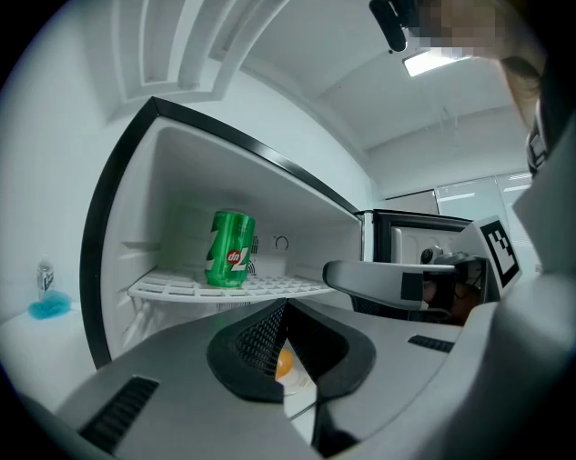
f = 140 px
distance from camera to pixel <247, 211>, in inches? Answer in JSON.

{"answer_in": 11.1}

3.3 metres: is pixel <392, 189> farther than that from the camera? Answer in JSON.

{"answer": false}

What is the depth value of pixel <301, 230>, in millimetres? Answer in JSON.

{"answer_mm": 393}

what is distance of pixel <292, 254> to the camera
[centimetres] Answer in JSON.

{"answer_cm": 42.1}

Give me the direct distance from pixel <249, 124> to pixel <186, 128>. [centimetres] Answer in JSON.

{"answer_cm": 85.9}

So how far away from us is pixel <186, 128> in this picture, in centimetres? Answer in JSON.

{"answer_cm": 9.2}

